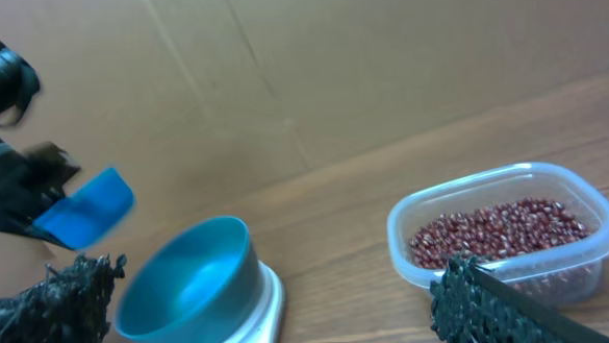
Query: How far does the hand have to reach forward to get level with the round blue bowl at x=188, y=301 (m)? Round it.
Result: 0.24 meters
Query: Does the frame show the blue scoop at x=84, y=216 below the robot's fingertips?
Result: no
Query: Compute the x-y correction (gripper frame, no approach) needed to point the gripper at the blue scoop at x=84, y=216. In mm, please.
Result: left by 189 millimeters, down by 118 millimeters
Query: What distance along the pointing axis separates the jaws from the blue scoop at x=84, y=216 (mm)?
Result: 197 millimeters
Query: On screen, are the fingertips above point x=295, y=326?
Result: yes
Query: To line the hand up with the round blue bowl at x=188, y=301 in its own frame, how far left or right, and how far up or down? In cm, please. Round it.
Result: left by 12 centimeters, down by 28 centimeters
